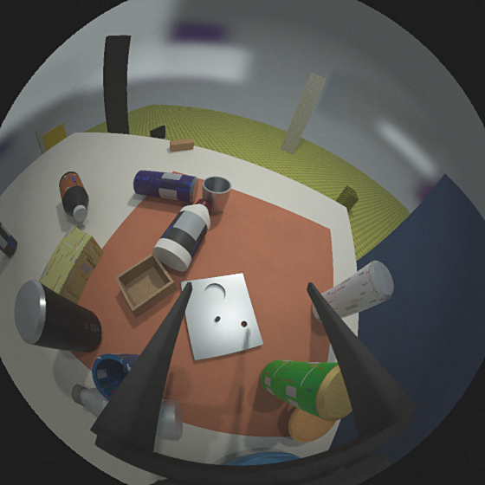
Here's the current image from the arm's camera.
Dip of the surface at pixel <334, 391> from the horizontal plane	0°
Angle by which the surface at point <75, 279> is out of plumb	0°
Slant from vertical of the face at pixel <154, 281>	90°
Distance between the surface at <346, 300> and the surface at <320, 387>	13.1cm
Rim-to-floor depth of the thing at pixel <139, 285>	2.7cm
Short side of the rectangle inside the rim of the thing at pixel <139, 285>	4.8cm
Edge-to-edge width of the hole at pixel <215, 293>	3.0cm
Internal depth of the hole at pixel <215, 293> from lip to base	0.6cm
